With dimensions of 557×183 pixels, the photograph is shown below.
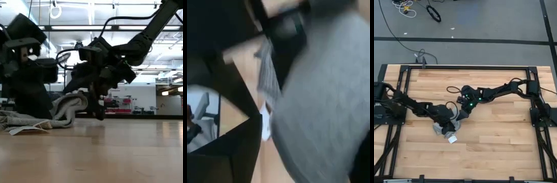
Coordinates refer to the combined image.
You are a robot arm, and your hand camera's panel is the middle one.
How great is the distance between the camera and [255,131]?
8.7 centimetres

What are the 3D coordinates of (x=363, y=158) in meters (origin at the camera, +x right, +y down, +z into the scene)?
(0.038, 0.030, 0.072)

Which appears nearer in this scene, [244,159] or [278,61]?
[244,159]

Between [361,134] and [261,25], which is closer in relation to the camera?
[361,134]

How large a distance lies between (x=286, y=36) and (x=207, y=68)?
68 mm

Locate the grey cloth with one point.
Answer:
(337, 87)

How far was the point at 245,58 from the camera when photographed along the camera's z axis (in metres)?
0.338

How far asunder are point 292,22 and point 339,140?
9.7 centimetres

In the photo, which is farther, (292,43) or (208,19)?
(292,43)

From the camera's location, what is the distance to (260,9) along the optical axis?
0.123 meters

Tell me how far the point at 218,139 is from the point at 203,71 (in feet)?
0.264

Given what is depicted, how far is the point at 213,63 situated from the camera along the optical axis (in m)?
0.133

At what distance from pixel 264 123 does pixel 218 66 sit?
0.401 ft

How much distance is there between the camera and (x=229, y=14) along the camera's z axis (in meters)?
0.079

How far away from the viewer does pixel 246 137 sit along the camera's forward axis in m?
0.073

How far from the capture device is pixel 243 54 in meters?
0.350

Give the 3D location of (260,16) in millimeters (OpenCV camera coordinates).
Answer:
(-13, -57, 126)

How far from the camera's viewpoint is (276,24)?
5.19 inches
